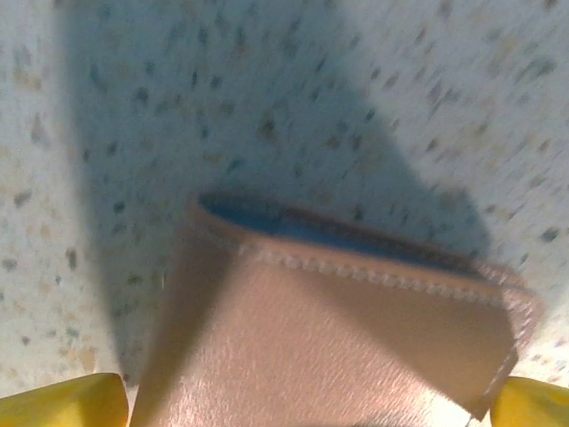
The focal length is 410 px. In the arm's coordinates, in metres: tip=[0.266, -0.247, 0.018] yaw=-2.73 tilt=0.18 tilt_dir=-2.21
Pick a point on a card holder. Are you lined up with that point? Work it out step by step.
Card holder: at (332, 341)
Where the gripper would land: (306, 397)
Error right in the image ≈ 0.002 m
Error up in the image ≈ 0.024 m
Image right, in the arm's axes = (cos(yaw), sin(yaw)) = (cos(-2.73), sin(-2.73)) = (-0.916, -0.400)
Image up, in the arm's axes = (-sin(yaw), cos(yaw)) = (0.400, -0.916)
Move = error right × image right + error up × image up = 0.002 × (-0.916, -0.400) + 0.024 × (0.400, -0.916) = (0.008, -0.023) m
Target = tip + move = (0.266, -0.247) + (0.008, -0.023) = (0.274, -0.270) m
Distance to move = √(0.008² + (-0.023)²) = 0.024 m
Lined up (within 0.02 m)? 0.024 ≥ 0.02, so no
